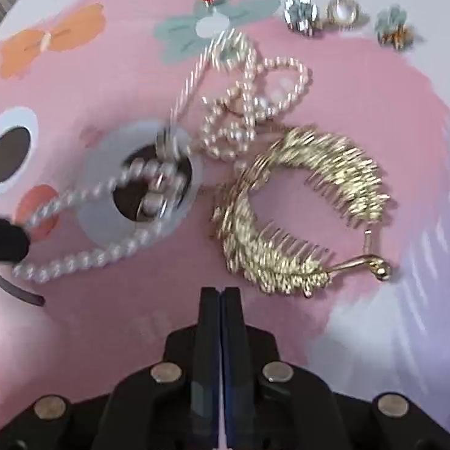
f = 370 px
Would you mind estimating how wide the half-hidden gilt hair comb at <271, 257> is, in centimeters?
Around 7.4 centimeters across.
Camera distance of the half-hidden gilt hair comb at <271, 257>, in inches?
Its depth is about 5.8 inches.
